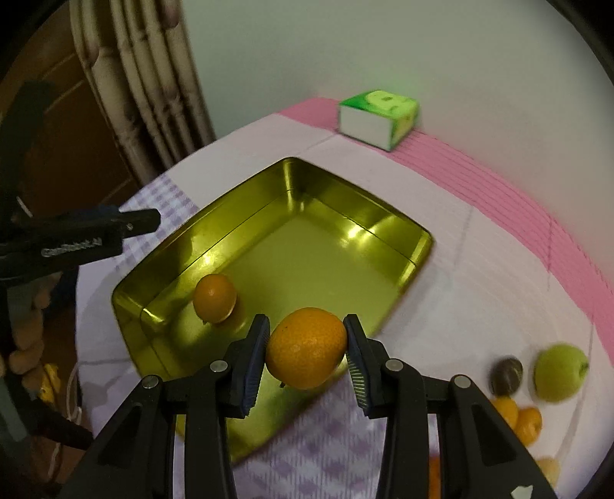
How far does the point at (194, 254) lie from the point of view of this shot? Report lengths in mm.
The point at (194, 254) sits about 220 millimetres away.
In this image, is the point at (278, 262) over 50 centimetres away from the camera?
No.
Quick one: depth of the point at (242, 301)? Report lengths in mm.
About 202 millimetres.
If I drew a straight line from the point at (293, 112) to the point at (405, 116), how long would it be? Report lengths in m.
~0.229 metres
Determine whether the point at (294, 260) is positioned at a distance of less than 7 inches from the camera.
No.
